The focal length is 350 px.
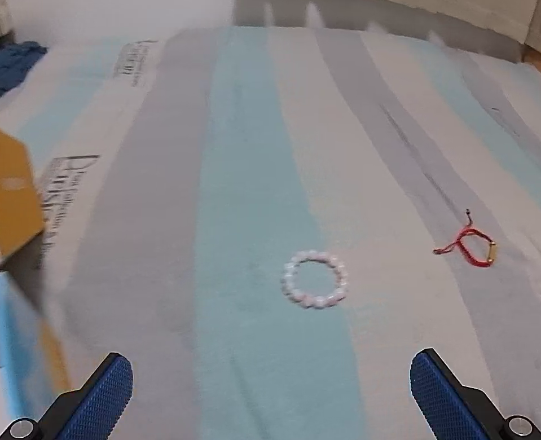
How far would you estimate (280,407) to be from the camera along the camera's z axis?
25.9 cm

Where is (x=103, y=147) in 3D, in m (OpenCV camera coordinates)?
(-0.290, -0.134, 0.550)

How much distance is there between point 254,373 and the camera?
0.281 metres

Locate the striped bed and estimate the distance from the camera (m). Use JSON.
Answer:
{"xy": [273, 118], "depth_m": 0.632}

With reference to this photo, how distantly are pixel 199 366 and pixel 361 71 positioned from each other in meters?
0.817

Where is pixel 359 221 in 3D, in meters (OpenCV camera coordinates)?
(0.112, 0.001, 0.430)

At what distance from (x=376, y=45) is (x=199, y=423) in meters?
1.088

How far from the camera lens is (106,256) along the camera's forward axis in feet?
1.204

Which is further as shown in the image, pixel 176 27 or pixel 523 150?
pixel 176 27

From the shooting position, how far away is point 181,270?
1.176 feet

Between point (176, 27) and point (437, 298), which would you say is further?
point (176, 27)

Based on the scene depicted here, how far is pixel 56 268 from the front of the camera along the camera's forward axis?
0.347 m

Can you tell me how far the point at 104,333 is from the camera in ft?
0.970

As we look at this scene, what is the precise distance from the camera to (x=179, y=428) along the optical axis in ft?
0.785

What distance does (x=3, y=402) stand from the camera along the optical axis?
0.738 ft

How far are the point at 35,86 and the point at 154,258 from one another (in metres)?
0.813

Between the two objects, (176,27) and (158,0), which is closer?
(158,0)

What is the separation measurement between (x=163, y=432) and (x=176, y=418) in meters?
0.017
